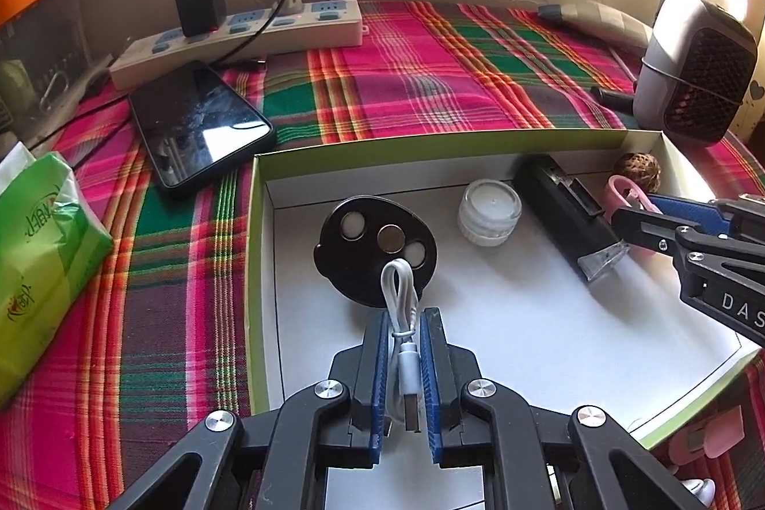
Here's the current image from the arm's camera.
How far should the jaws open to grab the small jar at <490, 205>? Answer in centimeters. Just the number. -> 2.6
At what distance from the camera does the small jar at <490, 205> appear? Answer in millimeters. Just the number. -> 152
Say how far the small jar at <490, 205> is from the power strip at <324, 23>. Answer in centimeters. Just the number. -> 22.8
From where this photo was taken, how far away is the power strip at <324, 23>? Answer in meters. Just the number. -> 0.265
